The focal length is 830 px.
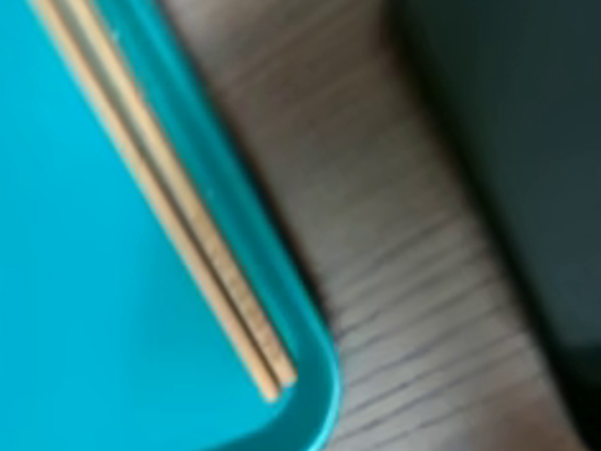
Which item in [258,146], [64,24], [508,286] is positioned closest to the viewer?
[64,24]

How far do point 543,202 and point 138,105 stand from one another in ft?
0.452

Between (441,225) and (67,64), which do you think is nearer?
(67,64)

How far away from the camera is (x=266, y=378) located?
1.018 feet

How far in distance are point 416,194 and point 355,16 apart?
64 mm

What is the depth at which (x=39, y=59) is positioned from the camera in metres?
0.270

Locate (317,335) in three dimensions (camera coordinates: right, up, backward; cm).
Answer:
(0.4, -3.8, -29.4)

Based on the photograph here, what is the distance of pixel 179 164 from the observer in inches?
11.06

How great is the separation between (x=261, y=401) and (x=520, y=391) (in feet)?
0.307

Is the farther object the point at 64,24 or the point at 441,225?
the point at 441,225

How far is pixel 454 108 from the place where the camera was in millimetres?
283

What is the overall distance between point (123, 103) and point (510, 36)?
12.4cm

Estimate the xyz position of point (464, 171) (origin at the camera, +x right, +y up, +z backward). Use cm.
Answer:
(5.2, 1.8, -29.1)

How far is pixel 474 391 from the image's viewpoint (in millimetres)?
321

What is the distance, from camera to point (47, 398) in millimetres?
315

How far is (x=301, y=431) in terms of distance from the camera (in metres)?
0.311

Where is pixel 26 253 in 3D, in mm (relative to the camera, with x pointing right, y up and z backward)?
(-101, -10, -294)

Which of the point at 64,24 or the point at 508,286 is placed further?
the point at 508,286

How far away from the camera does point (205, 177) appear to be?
28.4 centimetres

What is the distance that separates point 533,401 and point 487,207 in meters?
0.078

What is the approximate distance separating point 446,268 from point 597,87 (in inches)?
2.93

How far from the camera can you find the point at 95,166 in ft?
0.932

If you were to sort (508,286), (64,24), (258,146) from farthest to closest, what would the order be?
1. (508,286)
2. (258,146)
3. (64,24)
